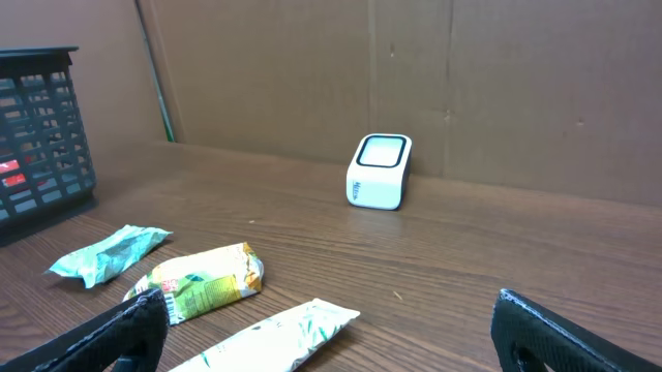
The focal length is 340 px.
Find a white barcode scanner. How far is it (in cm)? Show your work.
Position in the image: (378, 172)
Edges: (348, 168), (408, 173)
Span in the image = √((408 - 348)² + (173 - 168)²) = 60 px
Real span ≈ 9.5 cm
Distance = focal length × real span / span in the image = 340 × 9.5 / 60 = 53.8 cm
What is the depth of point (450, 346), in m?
0.298
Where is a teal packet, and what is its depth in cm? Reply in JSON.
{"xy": [99, 261], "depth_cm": 40.9}
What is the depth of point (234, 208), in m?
0.583
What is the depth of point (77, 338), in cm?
6.5
